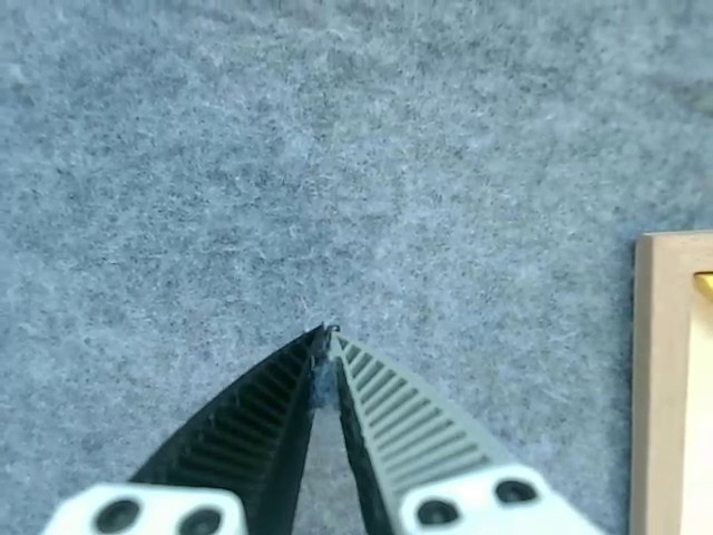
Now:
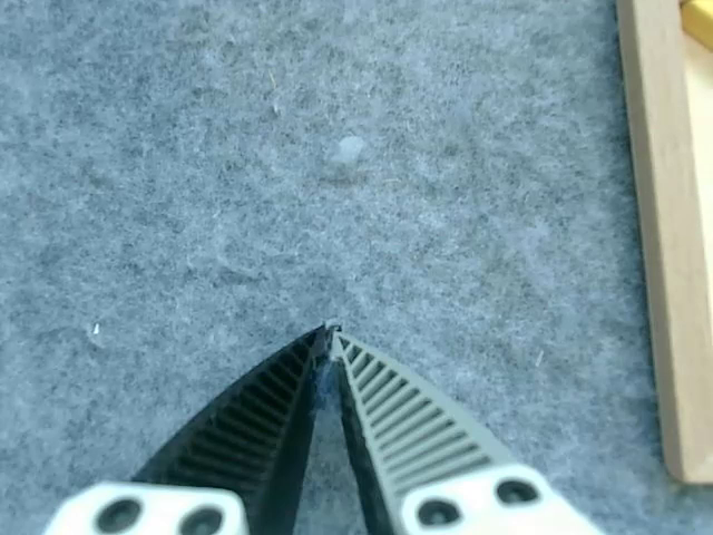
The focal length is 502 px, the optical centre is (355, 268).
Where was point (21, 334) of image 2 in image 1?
hidden
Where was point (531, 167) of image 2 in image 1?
[543, 393]
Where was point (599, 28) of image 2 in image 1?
[616, 271]
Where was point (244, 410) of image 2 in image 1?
on the gripper
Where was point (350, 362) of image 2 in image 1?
on the gripper
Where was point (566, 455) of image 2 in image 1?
out of view
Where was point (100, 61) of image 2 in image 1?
[127, 263]
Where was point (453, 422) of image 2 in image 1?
on the gripper
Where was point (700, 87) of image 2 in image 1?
[700, 337]
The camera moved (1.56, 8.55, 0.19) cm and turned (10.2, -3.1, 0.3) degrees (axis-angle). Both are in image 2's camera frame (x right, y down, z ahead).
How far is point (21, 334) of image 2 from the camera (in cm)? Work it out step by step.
Match in image 1: hidden, so can't triangulate
Depth ~ 14.7 cm
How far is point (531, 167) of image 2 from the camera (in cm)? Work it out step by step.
Match in image 1: (543, 393)
Lens distortion: small
With the camera's turn undone = (543, 393) rotated by (-10.2, 3.1, -0.3) degrees = (589, 497)
Parallax in y = 497 - 167 = 330 px
Pixels from centre = 497 - 268 = 229 px
Depth = (focal length * move down - pixels from centre * move ahead) / parallax = (502 * 8.55 - 229 * 0.19) / 330 = (4292.1 - 43.51) / 330 = 4248.59 / 330 = 12.9 cm
